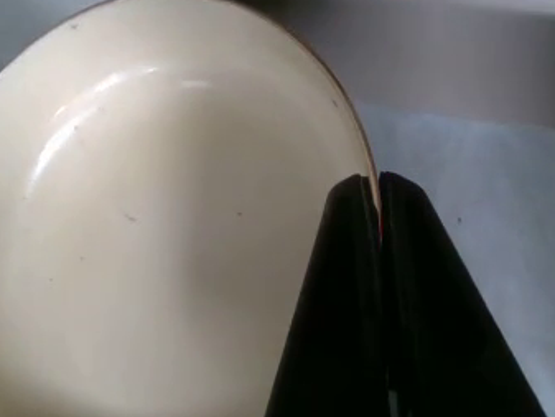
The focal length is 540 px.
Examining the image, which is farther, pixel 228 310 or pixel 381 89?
pixel 381 89

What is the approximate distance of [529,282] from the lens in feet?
2.170

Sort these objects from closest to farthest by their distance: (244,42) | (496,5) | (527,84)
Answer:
(244,42)
(496,5)
(527,84)

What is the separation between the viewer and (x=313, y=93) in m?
0.149

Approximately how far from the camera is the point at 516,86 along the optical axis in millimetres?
565

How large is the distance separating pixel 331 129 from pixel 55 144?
96 mm

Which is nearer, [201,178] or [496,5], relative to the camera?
[201,178]

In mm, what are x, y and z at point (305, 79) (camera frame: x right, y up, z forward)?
(8, 36, 150)

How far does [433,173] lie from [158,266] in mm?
585

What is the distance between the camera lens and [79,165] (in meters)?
0.185

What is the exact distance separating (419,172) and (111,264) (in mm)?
583

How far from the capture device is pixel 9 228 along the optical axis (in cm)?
18.4

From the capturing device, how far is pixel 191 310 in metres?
0.174

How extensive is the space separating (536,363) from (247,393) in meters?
0.617

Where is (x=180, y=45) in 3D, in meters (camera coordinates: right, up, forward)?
(-0.029, 0.050, 0.167)

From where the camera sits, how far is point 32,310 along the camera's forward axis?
18.1 cm

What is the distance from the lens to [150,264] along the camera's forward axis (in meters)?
0.179

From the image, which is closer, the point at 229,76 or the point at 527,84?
the point at 229,76

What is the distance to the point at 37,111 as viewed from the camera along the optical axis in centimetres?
18.1

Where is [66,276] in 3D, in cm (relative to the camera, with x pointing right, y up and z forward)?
(-6.8, -2.2, 18.3)

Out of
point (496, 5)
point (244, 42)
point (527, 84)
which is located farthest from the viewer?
point (527, 84)

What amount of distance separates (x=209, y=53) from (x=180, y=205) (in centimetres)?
4.8
